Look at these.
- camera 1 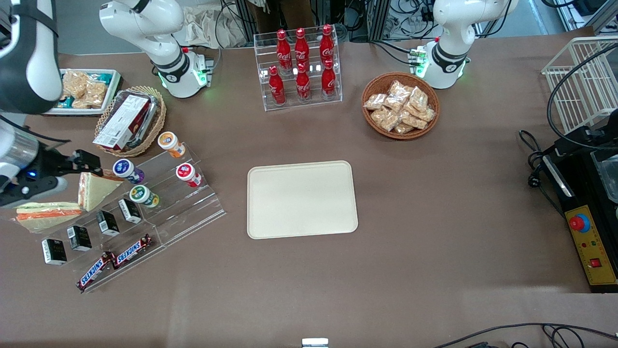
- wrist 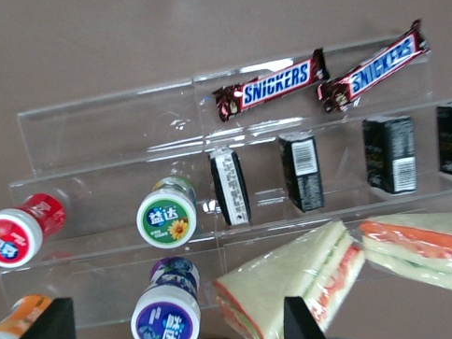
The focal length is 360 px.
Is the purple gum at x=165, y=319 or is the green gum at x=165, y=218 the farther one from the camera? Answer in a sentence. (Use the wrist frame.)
Of the purple gum at x=165, y=319 and the green gum at x=165, y=218, the more distant from the viewpoint is the green gum.
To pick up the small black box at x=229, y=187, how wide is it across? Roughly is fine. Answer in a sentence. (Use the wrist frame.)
The width across the small black box at x=229, y=187 works out to 30 millimeters.
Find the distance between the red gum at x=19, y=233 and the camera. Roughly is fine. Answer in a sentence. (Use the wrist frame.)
From the look of it, the red gum at x=19, y=233 is 336 millimeters from the camera.
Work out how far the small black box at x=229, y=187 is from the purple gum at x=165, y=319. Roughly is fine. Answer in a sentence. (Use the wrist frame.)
The estimated distance from the purple gum at x=165, y=319 to the small black box at x=229, y=187 is 136 millimeters.
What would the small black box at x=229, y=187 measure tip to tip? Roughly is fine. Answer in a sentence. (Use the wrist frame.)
In the real world, the longest dimension of the small black box at x=229, y=187 is about 76 millimeters.
